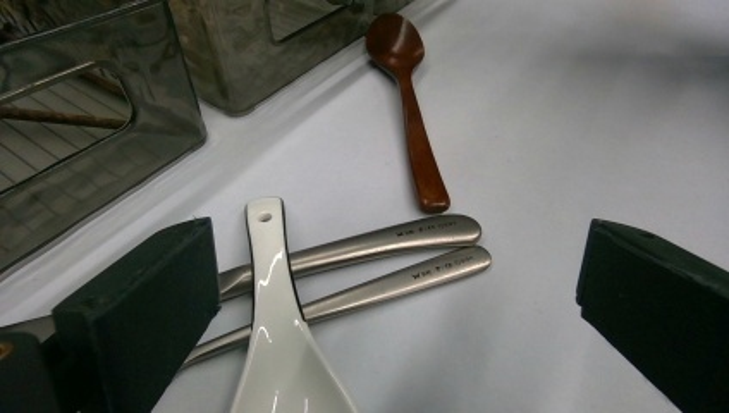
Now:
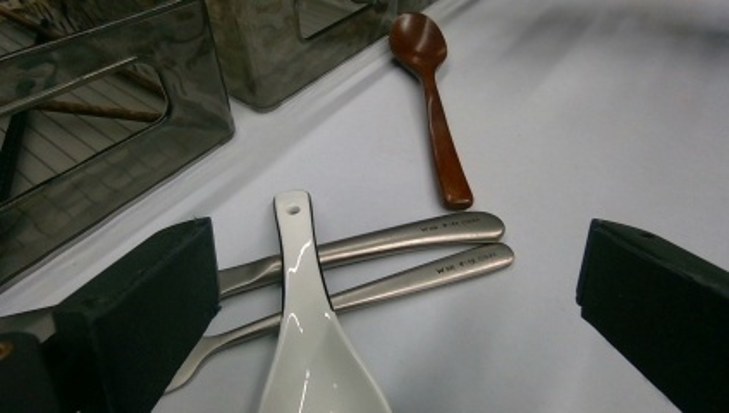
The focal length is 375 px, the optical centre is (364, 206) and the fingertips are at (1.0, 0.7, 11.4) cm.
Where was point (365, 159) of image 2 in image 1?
[341, 162]
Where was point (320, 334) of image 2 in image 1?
[291, 346]
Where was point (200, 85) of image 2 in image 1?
[168, 89]
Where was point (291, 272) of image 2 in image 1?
[261, 283]
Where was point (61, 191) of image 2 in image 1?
[19, 202]
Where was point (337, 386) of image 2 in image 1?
[309, 400]
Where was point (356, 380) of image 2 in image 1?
[328, 394]
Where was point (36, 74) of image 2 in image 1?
out of view
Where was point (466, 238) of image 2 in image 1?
[443, 242]
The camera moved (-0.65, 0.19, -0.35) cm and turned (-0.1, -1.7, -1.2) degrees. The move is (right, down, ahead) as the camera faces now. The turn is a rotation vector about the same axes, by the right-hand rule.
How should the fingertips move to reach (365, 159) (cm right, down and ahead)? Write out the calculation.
Match in image 1: (341, 162)
Lens distortion: small
Corrected for the turn = (341, 162) rotated by (0.1, 1.7, 1.2) degrees = (353, 161)
Shift in x = 353 - 365 = -12 px
Pixels from centre = 353 - 364 = -11 px
Depth = (focal length * move right - pixels from centre * move ahead) / shift = (375 * (-0.65) - (-11) * (-0.35)) / (-12) = (-243.75 - 3.85) / (-12) = -247.6 / (-12) = 20.6 cm
Right of the camera = (x - centre x) * depth / focal length = (365 - 364) * 20.6 / 375 = 0.1 cm
Down from the camera = (y - centre y) * depth / focal length = (159 - 206) * 20.6 / 375 = -2.6 cm
From the fingertips = (right, down, depth) - fingertips = (0.1, -2.6, 20.6) - (1.0, 0.7, 11.4) = (-0.9, -3.3, 9.2) cm
Between the fingers? no
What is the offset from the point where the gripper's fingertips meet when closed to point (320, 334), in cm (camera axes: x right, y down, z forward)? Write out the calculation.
Match in image 1: (291, 346)
Lens distortion: small
Corrected for the turn = (291, 346) rotated by (0.1, 1.7, 1.2) degrees = (300, 343)
Shift in x = 300 - 320 = -20 px
Pixels from centre = 300 - 364 = -64 px
Depth = (focal length * move right - pixels from centre * move ahead) / shift = (375 * (-0.65) - (-64) * (-0.35)) / (-20) = (-243.75 - 22.4) / (-20) = -266.15 / (-20) = 13.3 cm
Right of the camera = (x - centre x) * depth / focal length = (320 - 364) * 13.3 / 375 = -1.6 cm
Down from the camera = (y - centre y) * depth / focal length = (334 - 206) * 13.3 / 375 = 4.5 cm
From the fingertips = (right, down, depth) - fingertips = (-1.6, 4.5, 13.3) - (1.0, 0.7, 11.4) = (-2.6, 3.8, 1.9) cm
Between the fingers? no
